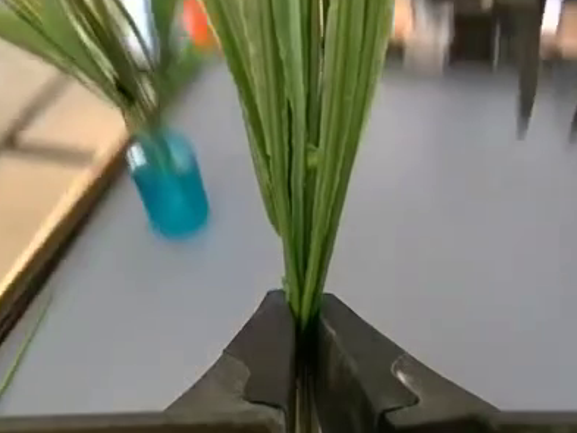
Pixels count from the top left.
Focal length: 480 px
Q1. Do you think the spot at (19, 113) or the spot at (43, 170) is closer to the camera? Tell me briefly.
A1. Going with the spot at (43, 170).

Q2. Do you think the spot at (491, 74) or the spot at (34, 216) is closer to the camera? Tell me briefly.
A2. Going with the spot at (491, 74).

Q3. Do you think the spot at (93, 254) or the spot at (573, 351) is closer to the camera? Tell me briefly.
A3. Going with the spot at (573, 351).

